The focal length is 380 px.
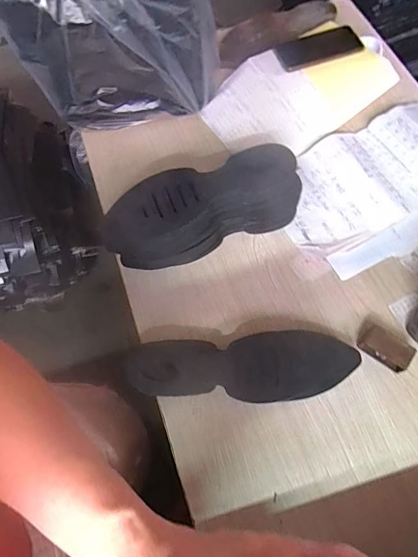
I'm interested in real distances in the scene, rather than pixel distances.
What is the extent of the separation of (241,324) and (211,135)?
0.384m

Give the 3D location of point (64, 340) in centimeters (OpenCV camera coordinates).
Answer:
(-49.8, 21.3, 131.5)

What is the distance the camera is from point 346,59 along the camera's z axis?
0.754 metres

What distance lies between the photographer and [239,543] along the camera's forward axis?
0.215m

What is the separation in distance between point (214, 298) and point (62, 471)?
40.3 cm

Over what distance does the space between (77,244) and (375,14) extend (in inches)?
43.25

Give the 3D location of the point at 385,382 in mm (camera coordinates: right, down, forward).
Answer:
(259, 153, 558)

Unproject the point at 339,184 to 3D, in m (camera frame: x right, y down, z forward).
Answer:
(0.232, -0.168, 0.679)

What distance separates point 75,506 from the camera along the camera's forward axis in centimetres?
22.8

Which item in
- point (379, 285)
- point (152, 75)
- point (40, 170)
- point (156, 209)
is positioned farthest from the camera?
point (40, 170)

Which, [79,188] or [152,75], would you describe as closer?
[152,75]

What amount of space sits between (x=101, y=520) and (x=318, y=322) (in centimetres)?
44.5

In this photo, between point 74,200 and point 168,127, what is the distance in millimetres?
710

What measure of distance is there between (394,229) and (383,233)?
22mm

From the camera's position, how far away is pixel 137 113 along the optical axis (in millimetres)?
745

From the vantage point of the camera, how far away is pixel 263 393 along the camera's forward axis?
535 millimetres

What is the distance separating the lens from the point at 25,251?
1.096 m

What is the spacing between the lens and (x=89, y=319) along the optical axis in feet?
4.435

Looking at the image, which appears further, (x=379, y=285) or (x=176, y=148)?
(x=176, y=148)

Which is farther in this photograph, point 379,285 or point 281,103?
point 281,103

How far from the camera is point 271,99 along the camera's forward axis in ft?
2.389

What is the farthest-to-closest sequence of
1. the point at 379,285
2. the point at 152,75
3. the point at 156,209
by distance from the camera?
1. the point at 152,75
2. the point at 379,285
3. the point at 156,209

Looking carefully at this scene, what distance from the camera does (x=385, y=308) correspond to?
1.969 ft
